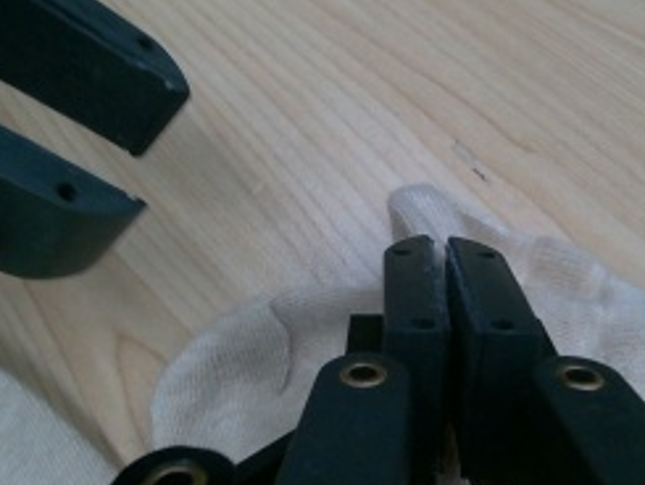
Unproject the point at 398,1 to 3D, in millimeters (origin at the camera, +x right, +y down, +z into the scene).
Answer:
(29, -91, 219)

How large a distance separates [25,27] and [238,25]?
10.5 centimetres

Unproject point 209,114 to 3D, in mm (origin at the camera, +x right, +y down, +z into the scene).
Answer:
(-34, -38, 180)

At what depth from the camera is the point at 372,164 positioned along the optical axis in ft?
0.561

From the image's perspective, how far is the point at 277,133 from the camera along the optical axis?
177mm

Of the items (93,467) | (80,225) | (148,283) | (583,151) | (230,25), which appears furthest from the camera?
(230,25)

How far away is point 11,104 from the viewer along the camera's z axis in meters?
0.180

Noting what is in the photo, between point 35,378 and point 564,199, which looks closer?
point 35,378

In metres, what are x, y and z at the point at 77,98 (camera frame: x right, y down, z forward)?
(-0.047, -0.028, 0.119)

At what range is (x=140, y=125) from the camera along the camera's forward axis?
4.81 inches

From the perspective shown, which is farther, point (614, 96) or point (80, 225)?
point (614, 96)

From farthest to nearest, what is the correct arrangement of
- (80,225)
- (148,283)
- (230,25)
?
(230,25)
(148,283)
(80,225)

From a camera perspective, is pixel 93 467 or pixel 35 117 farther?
pixel 35 117

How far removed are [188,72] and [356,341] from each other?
5.37 inches

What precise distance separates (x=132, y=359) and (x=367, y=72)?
11.8 cm

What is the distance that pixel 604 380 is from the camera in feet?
0.209

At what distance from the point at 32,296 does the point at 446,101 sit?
0.132 meters

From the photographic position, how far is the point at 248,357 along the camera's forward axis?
112 millimetres

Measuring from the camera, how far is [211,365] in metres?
0.117

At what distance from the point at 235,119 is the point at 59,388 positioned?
0.295ft

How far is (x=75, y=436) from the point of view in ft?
0.409

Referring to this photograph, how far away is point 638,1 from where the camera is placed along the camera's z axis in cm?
22.7

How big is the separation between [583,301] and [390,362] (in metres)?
0.079
